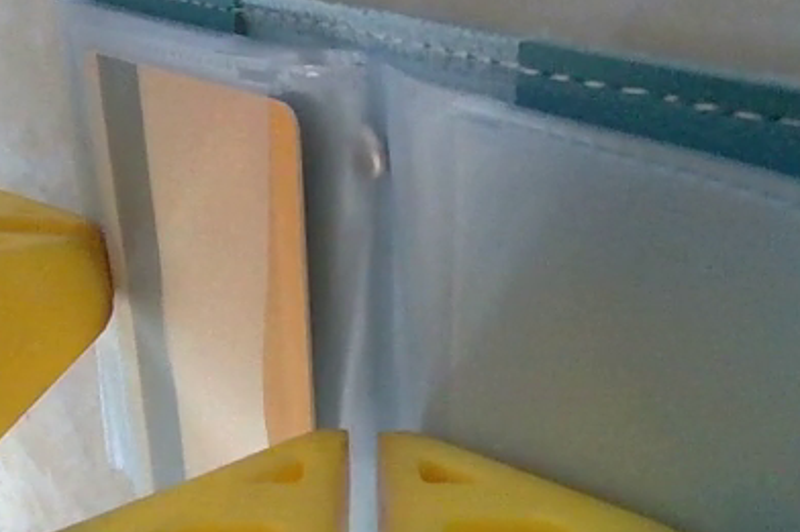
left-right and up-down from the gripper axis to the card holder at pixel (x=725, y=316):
Right: 3 cm; up: 3 cm
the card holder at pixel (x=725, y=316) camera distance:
6 cm
